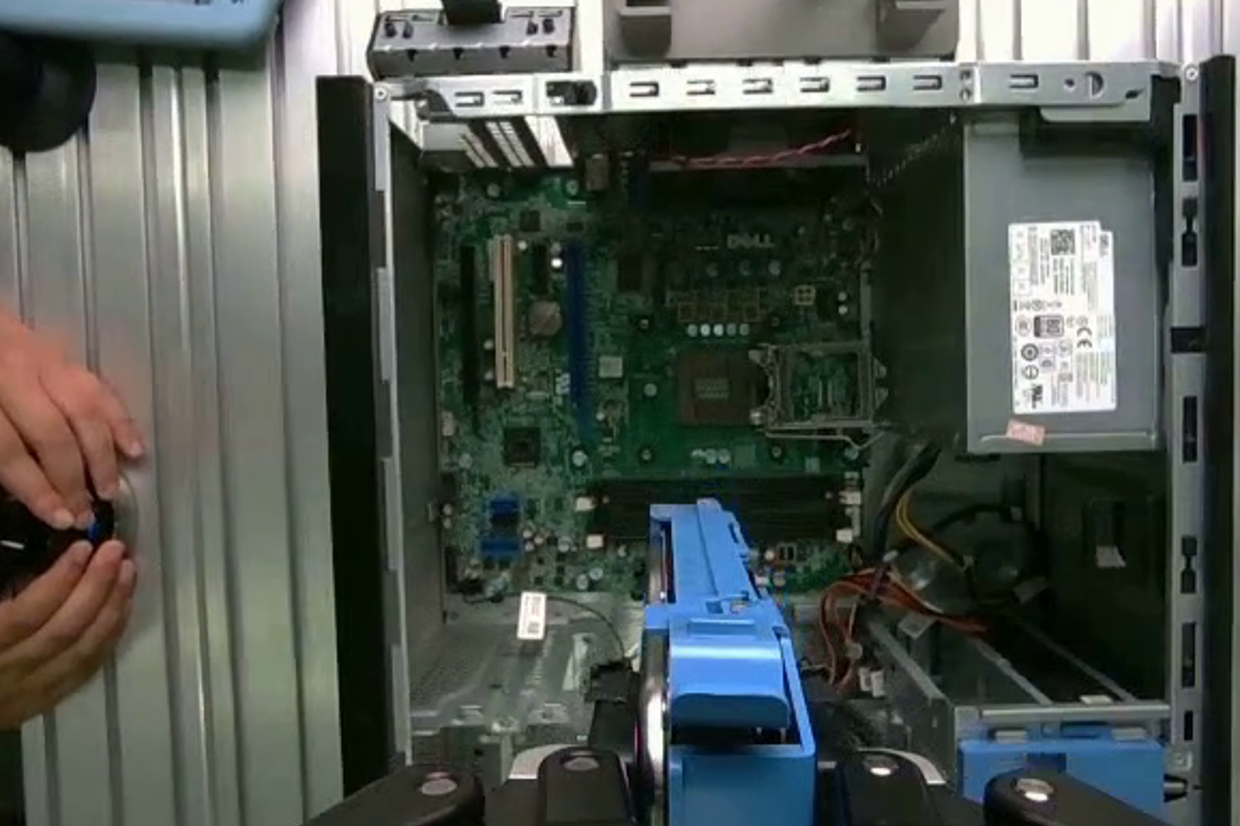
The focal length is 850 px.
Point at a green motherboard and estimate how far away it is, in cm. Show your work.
Position in the image: (657, 342)
Edge pixels: (440, 386), (875, 380)
Size in pixels = √((875 − 440)² + (386 − 380)²) = 435 px
Physical size ≈ 24.6 cm
Distance from the camera = focal length × physical size ÷ size in pixels = 850 × 24.6 ÷ 435 = 48.1 cm
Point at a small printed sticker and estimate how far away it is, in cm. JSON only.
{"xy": [1020, 432], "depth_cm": 34.5}
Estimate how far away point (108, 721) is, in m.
0.519
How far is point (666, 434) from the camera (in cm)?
49.1
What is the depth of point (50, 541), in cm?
46.8
